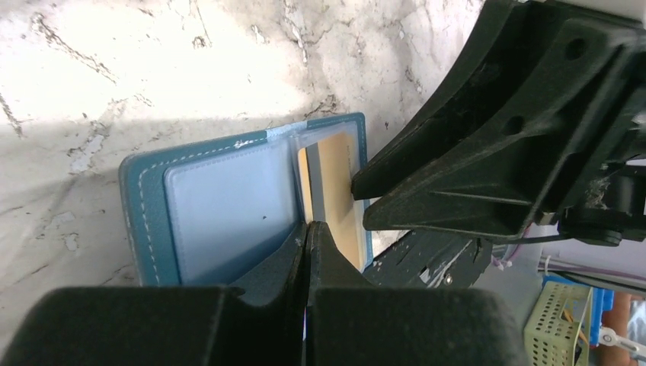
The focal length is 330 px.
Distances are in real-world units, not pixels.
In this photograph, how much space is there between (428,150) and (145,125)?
0.136 m

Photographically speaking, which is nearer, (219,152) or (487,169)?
(219,152)

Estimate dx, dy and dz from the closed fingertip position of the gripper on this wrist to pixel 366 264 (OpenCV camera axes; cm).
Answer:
(3.4, 3.2, 6.5)

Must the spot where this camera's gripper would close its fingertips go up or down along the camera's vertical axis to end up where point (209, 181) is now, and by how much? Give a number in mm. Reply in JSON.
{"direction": "up", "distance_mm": 20}

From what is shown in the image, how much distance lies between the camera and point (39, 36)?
9.7 centimetres

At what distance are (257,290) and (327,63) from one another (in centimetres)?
14.6

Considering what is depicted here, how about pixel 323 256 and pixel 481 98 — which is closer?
pixel 323 256

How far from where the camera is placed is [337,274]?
0.282 feet

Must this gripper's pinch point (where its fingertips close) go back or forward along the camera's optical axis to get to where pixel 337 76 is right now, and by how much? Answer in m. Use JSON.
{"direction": "forward", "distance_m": 0.042}

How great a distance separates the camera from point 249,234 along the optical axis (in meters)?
0.117

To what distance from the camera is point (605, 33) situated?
112mm

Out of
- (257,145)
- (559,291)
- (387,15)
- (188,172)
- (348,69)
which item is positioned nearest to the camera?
(188,172)

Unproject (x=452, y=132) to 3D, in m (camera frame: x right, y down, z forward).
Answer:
(0.068, -0.029, 0.177)

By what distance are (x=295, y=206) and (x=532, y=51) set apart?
13.0 cm

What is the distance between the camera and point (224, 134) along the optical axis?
144 millimetres

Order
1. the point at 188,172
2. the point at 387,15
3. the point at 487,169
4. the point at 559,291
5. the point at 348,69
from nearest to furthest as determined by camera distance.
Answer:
the point at 188,172, the point at 487,169, the point at 348,69, the point at 387,15, the point at 559,291

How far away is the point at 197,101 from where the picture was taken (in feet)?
0.438

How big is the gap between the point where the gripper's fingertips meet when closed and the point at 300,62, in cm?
8.6

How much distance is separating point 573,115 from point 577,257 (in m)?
0.677

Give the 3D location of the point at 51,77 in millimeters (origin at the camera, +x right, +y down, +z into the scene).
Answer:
(-84, -34, 100)

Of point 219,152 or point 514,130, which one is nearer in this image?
point 219,152

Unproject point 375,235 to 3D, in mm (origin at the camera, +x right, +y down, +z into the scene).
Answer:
(36, 34, 238)

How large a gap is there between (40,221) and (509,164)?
0.187 meters

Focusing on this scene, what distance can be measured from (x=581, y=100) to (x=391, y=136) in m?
0.123

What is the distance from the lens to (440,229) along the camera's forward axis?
171 mm

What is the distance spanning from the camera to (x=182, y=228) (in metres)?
0.093

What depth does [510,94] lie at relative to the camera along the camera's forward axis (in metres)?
0.162
